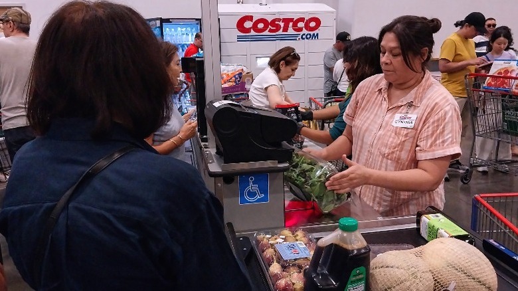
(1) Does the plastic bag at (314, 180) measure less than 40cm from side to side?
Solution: yes
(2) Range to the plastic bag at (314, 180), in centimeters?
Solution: Roughly 316.6cm.
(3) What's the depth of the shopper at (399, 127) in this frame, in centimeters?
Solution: About 330.4cm.
